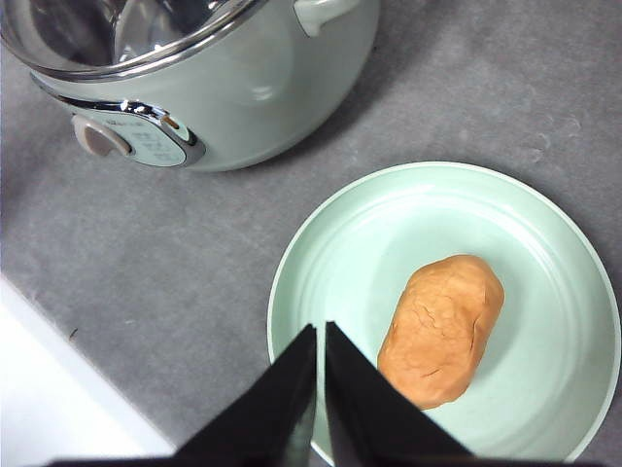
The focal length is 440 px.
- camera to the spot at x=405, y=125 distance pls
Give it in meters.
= 0.331
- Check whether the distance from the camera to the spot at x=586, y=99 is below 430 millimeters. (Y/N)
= Y
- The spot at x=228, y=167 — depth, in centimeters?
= 32.3
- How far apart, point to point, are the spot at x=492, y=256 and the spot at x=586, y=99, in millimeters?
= 128
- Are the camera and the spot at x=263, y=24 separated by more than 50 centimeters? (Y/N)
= N
